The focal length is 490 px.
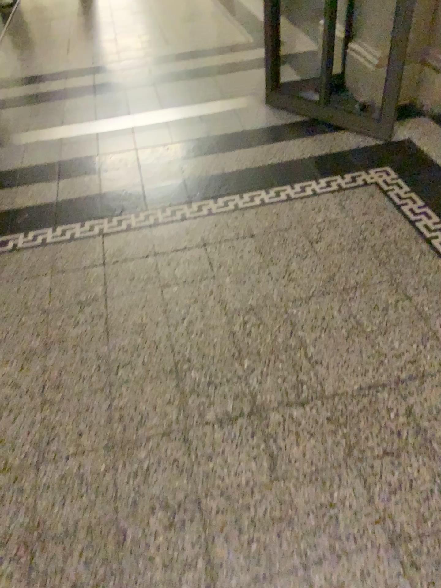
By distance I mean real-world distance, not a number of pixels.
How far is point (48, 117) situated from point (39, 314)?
1.81 metres

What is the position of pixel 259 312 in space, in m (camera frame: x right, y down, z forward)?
(0.13, 0.08, 1.64)

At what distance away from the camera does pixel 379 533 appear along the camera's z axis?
3.61 feet

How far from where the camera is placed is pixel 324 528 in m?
1.12

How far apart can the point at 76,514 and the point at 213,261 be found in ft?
3.23

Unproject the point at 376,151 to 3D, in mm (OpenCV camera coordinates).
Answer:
(768, -665, 2383)

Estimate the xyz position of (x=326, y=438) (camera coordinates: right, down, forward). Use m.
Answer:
(0.28, 0.40, 1.28)

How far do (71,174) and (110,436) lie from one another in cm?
155

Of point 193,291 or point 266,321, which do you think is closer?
point 266,321

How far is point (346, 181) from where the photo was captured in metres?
2.21

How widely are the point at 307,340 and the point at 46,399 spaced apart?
0.81m

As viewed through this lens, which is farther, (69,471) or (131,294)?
(131,294)

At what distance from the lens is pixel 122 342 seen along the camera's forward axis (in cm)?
160

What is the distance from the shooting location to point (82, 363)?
1540mm

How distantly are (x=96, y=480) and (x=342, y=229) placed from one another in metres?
1.28

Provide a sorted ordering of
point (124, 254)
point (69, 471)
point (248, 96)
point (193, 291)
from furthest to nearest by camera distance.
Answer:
point (248, 96) > point (124, 254) > point (193, 291) > point (69, 471)

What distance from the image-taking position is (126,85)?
3.35m

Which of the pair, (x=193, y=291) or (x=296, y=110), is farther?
(x=296, y=110)

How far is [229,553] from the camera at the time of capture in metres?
1.09

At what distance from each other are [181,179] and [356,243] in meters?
0.91

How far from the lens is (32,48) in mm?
4176

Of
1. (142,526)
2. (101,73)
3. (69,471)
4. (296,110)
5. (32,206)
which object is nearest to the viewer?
(142,526)

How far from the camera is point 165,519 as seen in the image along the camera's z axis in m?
1.16
